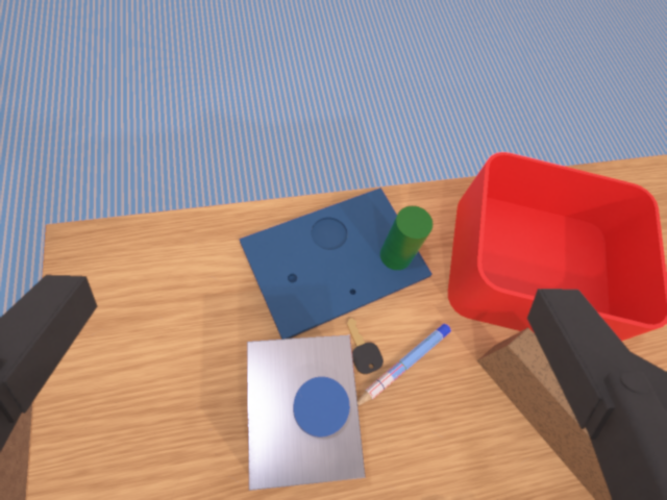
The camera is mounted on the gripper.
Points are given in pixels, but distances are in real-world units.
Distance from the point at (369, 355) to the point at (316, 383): 98 mm
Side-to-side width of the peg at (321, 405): 34 mm
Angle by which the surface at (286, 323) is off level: 0 degrees
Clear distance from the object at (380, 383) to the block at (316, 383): 7 mm
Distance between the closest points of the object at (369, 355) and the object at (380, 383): 5 mm
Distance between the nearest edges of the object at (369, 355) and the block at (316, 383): 11 mm
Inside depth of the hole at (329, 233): 4 mm
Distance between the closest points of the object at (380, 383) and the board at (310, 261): 42 mm
